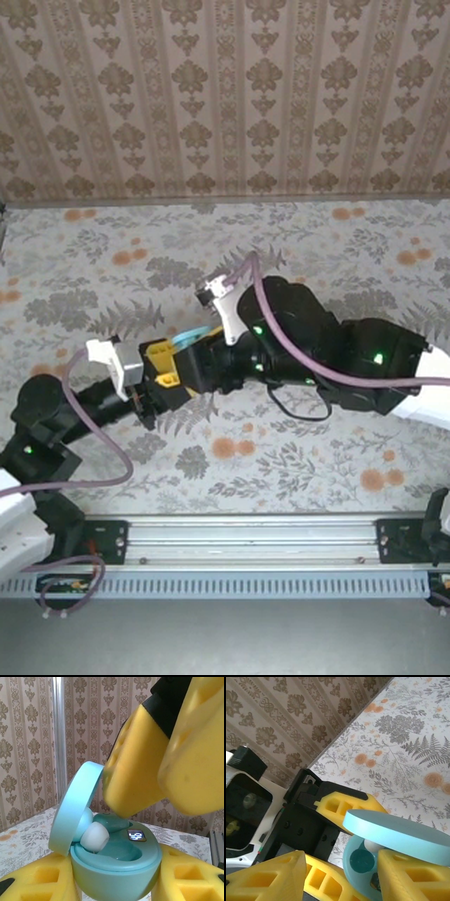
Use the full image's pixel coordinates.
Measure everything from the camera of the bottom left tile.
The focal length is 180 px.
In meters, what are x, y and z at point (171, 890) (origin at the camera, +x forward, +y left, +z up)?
(0.065, -0.021, -0.036)

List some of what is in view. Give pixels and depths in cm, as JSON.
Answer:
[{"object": "small display", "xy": [136, 836], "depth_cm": 9.7}, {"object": "open charging case", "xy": [115, 868], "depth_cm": 7.2}, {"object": "teal earbud", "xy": [109, 822], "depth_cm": 9.9}, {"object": "round lid", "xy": [73, 807], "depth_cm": 7.5}]

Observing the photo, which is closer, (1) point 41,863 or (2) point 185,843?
(1) point 41,863

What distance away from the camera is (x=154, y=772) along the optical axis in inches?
3.82

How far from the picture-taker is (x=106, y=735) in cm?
81.2

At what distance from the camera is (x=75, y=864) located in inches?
3.08

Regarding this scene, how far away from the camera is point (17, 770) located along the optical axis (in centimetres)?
73.5

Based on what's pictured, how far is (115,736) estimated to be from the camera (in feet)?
2.615

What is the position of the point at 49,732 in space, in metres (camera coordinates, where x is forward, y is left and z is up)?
(0.858, 0.297, 0.269)

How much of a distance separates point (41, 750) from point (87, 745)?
8.35 inches

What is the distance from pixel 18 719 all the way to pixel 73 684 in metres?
0.297

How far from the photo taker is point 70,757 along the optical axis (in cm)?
92.4

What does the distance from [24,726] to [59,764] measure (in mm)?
256

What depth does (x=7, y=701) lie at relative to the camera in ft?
2.139

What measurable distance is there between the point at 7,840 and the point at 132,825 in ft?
2.126

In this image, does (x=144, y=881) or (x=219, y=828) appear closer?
(x=144, y=881)

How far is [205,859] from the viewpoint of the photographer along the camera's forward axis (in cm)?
55.8

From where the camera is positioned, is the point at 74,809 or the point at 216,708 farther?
the point at 74,809
